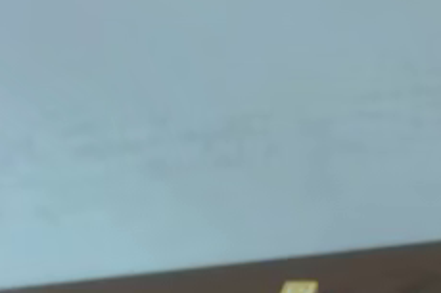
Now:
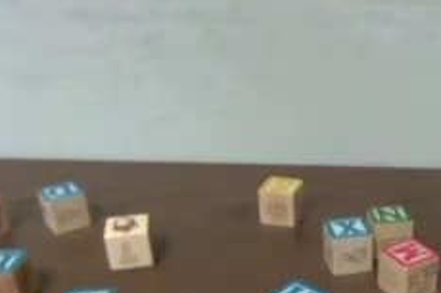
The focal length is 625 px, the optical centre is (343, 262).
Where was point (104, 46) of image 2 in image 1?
[114, 175]
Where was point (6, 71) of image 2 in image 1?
[27, 209]
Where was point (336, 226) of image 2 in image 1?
out of view
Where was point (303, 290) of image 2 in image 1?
out of view
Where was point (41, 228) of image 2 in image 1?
out of view
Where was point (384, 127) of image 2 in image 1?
[387, 210]
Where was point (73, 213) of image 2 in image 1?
out of view
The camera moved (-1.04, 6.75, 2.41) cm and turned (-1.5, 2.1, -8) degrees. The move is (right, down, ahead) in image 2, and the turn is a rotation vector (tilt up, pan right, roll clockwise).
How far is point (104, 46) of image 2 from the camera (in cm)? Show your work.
Match in image 1: (114, 175)
Lens distortion: small
Corrected for the turn = (114, 175) rotated by (1.5, -2.1, 8) degrees = (102, 124)
Disparity in y = 124 - 46 = 78 px
Pixels from centre = 124 - 262 = -138 px
Depth = (focal length · move down - pixels from centre · move ahead) / disparity = (625 · 6.75 - (-138) · 2.41) / 78 = (4218.75 - (-332.58)) / 78 = 4551.33 / 78 = 58.4 cm
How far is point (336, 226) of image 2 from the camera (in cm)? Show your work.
Match in image 1: out of view, so can't triangulate
Depth ≈ 44.4 cm
